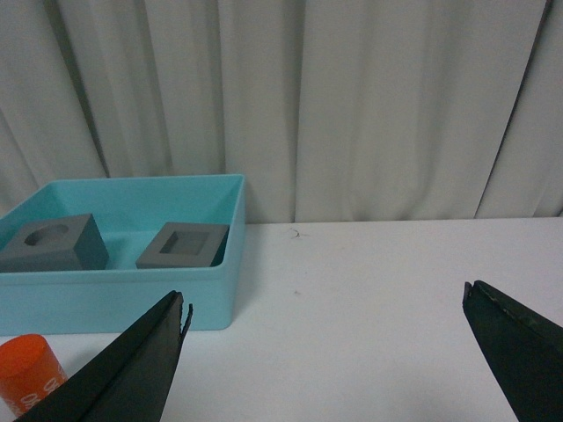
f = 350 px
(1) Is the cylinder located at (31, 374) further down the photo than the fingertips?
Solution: yes
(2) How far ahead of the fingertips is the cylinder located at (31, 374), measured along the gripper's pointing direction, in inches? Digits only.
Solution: 4.4
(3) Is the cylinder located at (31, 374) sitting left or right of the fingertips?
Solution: left
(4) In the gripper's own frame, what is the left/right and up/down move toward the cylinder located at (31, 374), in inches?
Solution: 8.7 to the left, then 7.7 down
